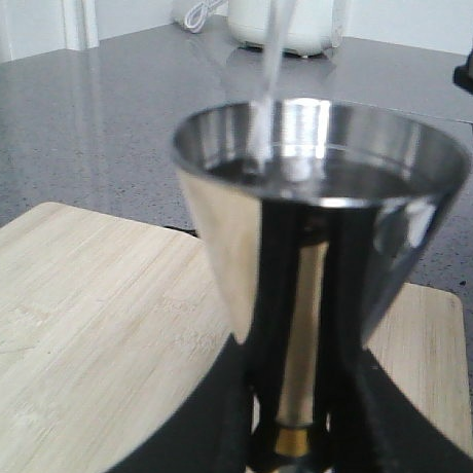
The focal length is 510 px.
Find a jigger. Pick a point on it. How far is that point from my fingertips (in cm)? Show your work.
Where the fingertips would meet: pixel (295, 370), depth ≈ 11.6 cm
Jigger: pixel (315, 233), depth ≈ 6.5 cm
Ahead = object depth - fingertip depth = 6.5 - 11.6 = -5.1 cm
Right of the fingertips ≈ 0.3 cm
Down from the fingertips ≈ -3.2 cm
Total distance = √(ahead² + right² + down²) = √((-5.1)² + 0.3² + (-3.2)²) = 6.0 cm
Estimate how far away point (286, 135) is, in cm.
10.3
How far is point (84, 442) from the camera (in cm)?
19.3
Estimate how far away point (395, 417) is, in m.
0.078
